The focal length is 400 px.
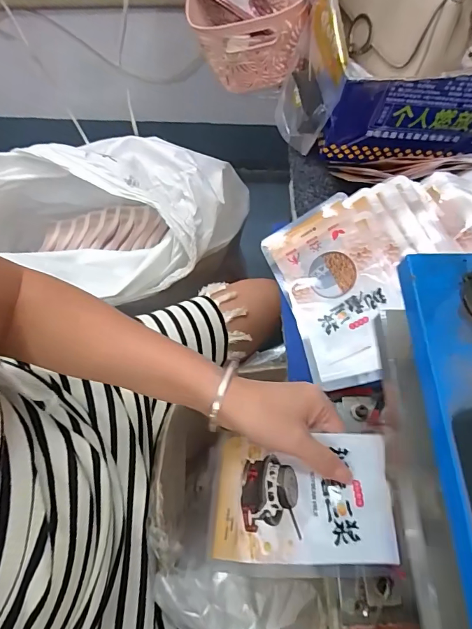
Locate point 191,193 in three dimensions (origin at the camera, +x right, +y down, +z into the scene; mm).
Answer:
(-76, -215, 693)

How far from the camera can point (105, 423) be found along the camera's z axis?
0.48 meters

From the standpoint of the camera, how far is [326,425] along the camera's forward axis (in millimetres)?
335

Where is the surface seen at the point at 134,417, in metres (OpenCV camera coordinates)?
(-0.122, 0.124, 0.496)

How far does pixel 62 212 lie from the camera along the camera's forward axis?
0.82m

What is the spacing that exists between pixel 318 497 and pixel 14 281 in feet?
0.98

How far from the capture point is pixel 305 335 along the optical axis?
0.41 meters

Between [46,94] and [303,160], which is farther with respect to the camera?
[46,94]

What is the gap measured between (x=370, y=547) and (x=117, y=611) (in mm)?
295

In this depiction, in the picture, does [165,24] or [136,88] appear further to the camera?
[136,88]

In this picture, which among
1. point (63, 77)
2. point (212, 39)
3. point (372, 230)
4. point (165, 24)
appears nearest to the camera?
point (372, 230)

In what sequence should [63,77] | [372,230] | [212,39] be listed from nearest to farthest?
[372,230], [212,39], [63,77]

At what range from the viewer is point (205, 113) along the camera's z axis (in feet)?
3.73

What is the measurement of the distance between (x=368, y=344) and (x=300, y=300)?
83mm

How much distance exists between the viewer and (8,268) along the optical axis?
12.97 inches

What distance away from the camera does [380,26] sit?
0.52m

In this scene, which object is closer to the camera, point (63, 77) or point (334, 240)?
point (334, 240)

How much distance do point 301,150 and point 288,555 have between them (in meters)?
0.46

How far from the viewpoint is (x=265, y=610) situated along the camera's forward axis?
42.4 cm

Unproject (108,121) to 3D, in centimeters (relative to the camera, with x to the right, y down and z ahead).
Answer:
(-36.0, -54.7, 110.6)

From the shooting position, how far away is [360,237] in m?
0.41

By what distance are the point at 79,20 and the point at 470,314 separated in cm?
109.7

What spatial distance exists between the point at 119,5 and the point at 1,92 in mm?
431
